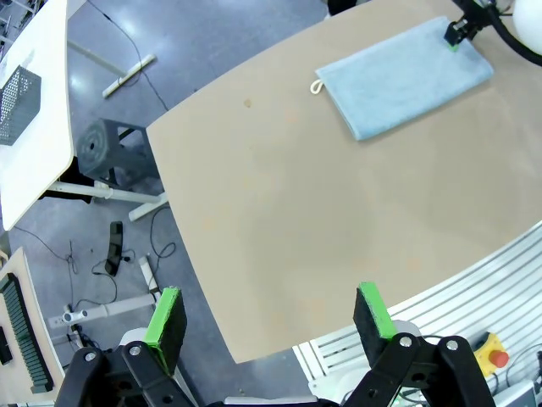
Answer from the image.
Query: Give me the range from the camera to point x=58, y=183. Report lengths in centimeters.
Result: Around 102.8 centimeters.
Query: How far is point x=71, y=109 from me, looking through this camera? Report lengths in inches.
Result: Around 84.0 inches.
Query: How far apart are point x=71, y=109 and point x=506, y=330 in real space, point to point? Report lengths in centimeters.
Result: Around 298.6 centimeters.
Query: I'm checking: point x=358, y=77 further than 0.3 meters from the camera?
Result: Yes.
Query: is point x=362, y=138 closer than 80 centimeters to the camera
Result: Yes.
